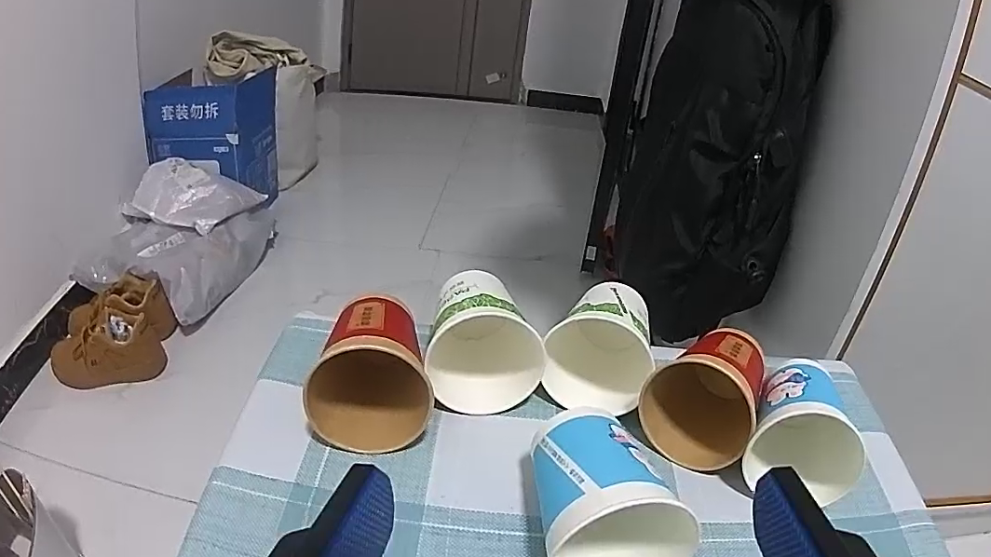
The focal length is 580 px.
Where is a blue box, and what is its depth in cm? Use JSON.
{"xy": [223, 127], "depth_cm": 110.4}
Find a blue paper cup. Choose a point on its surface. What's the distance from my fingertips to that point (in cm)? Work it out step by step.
Where the fingertips would meet: pixel (569, 481), depth: about 13.1 cm
Blue paper cup: pixel (620, 531), depth: about 27.1 cm
Forward = object depth - fingertip depth = 27.1 - 13.1 = 14.0 cm
Right of the fingertips: about 2.5 cm
Down from the fingertips: about 6.4 cm
Total distance = sqrt(forward^2 + right^2 + down^2) = sqrt(14.0^2 + 2.5^2 + 6.4^2) = 15.6 cm
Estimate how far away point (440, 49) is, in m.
2.347
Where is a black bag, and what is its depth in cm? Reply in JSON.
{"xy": [709, 190], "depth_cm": 58.3}
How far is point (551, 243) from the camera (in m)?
1.481
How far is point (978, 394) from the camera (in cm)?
58.3
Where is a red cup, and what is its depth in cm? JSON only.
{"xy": [367, 396], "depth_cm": 32.9}
